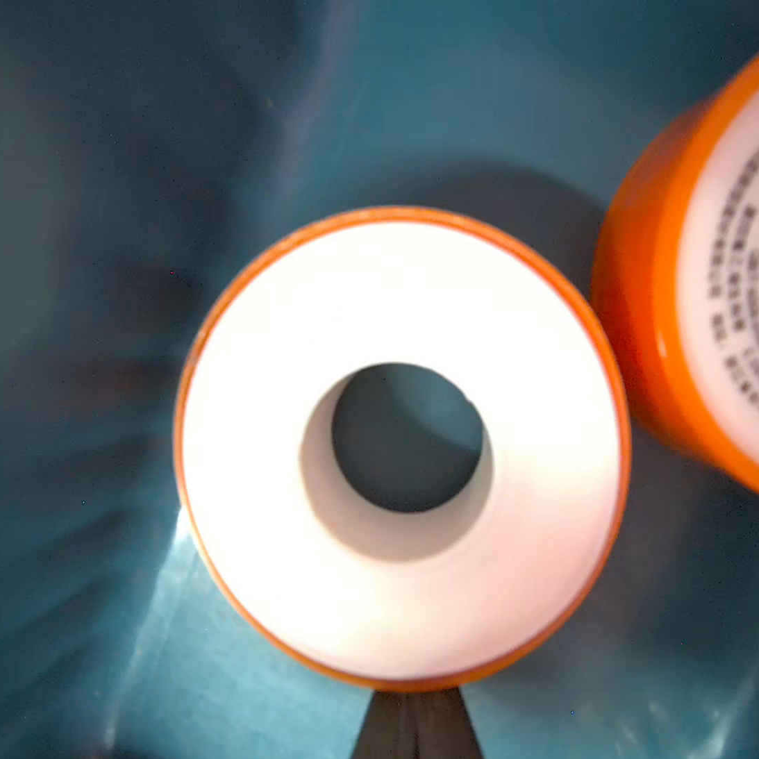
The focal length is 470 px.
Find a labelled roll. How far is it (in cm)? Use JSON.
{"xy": [400, 600], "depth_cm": 7.4}
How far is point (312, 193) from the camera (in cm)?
9.2
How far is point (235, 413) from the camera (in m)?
0.072
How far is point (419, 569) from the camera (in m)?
0.074
